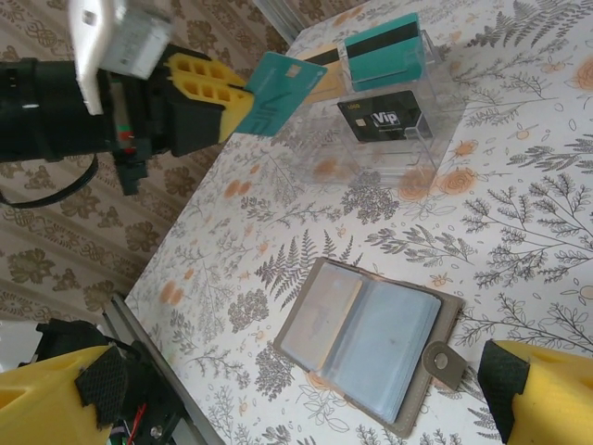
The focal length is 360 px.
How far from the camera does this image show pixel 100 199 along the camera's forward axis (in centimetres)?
69.6

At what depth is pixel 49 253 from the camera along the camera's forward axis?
65.7 centimetres

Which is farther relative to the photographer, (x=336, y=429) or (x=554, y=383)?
(x=336, y=429)

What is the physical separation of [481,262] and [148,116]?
0.26m

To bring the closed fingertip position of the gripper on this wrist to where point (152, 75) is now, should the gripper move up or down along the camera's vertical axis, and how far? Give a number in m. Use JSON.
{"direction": "up", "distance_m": 0.124}

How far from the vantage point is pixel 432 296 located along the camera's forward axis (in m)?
0.27

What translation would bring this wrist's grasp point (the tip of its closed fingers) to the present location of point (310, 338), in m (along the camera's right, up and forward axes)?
(0.009, -0.071, 0.237)

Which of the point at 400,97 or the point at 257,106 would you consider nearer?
the point at 257,106

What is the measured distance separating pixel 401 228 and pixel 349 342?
11.7cm

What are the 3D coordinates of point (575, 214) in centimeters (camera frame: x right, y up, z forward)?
(19.2, 0.5, 24.8)

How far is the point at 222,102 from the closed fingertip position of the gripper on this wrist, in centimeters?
19.4

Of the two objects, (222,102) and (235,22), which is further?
(235,22)

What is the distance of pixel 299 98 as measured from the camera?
0.29m

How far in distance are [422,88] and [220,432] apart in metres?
0.38

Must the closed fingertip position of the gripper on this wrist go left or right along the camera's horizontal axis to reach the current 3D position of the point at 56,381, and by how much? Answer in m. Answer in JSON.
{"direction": "left", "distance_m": 0.049}

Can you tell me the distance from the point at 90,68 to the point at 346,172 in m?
0.31

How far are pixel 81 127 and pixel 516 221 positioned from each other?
30.5 centimetres

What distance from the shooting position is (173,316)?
53.4 cm

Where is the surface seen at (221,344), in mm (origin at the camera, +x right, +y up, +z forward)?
(-91, -144, 426)

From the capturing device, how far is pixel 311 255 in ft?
1.33

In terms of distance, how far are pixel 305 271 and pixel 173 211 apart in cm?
48.4

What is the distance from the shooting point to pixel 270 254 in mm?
458

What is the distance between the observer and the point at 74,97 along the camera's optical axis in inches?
8.04

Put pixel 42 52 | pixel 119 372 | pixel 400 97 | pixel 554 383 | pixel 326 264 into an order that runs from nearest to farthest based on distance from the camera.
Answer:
1. pixel 554 383
2. pixel 119 372
3. pixel 400 97
4. pixel 326 264
5. pixel 42 52

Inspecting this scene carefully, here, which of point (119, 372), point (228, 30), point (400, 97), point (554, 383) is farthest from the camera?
point (228, 30)

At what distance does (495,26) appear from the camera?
0.40 m

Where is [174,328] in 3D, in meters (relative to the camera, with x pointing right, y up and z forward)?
(-0.178, -0.152, 0.515)
